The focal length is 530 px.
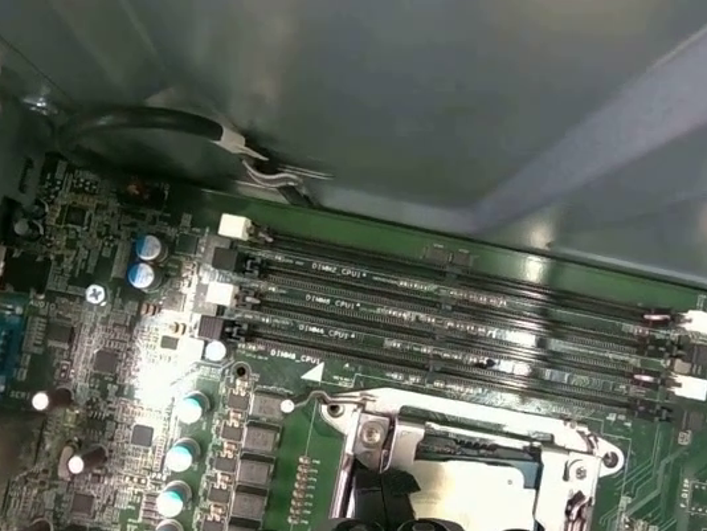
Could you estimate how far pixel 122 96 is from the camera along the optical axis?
0.365 feet

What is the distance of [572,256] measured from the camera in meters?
0.175

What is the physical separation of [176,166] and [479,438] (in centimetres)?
12.7

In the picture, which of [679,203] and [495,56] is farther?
[679,203]

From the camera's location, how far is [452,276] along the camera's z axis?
0.174 meters

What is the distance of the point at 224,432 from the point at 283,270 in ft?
0.180

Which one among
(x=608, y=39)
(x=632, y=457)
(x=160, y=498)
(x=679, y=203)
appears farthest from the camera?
(x=632, y=457)

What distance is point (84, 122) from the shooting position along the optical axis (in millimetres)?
111

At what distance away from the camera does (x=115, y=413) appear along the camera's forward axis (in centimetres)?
16.3

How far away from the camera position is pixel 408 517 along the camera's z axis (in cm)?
12.0

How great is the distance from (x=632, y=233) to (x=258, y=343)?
0.113 meters

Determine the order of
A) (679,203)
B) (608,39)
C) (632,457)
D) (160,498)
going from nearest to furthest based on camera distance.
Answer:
1. (608,39)
2. (679,203)
3. (160,498)
4. (632,457)

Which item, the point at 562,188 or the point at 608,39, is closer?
the point at 608,39

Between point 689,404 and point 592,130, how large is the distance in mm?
116

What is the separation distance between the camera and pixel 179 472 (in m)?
0.163

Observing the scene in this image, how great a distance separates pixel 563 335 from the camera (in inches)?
6.88

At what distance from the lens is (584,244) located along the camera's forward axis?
6.30 inches

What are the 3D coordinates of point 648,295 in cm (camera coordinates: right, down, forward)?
(10.0, 1.0, 17.8)

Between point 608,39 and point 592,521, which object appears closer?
point 608,39

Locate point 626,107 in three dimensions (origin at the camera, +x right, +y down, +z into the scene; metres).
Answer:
(0.042, -0.024, 0.082)

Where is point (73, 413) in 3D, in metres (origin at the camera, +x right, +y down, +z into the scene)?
(-0.088, 0.047, 0.162)

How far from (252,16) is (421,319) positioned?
0.114 m

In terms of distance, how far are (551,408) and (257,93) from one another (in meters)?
0.136
